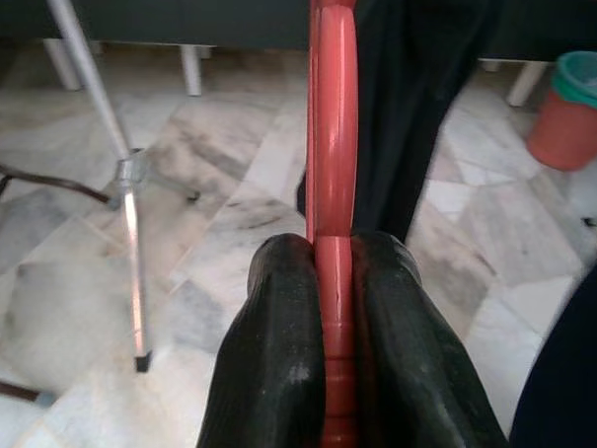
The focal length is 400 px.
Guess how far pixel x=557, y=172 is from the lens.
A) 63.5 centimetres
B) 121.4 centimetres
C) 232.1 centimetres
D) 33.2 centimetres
B
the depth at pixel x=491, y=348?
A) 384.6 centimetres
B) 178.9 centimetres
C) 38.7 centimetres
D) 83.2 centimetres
D
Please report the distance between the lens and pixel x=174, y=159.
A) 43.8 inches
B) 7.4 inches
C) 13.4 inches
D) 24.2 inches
A
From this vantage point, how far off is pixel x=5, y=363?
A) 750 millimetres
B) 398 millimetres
A
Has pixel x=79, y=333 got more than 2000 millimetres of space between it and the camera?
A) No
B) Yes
A
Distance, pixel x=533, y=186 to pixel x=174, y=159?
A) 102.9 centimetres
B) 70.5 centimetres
A
